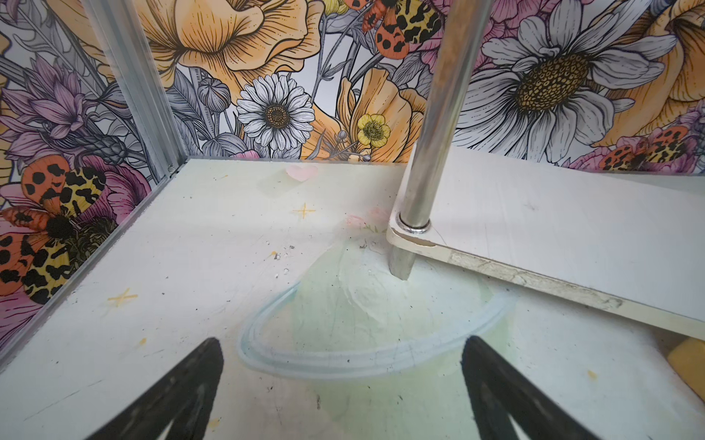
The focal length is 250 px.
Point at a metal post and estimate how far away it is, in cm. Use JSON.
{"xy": [468, 15], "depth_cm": 12.8}
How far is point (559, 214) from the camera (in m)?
0.240
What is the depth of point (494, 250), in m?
0.200
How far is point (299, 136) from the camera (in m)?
0.447
